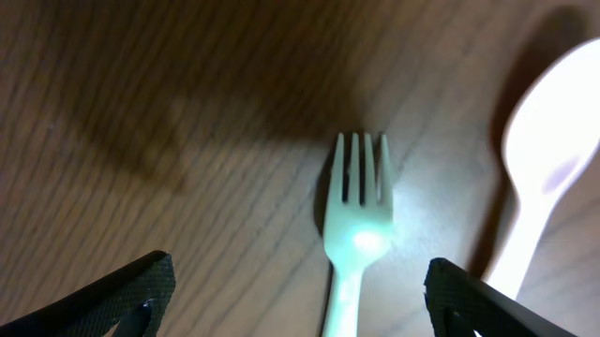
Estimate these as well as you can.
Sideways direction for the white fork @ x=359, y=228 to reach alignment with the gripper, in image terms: left.
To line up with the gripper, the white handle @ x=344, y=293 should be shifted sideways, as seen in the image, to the left.
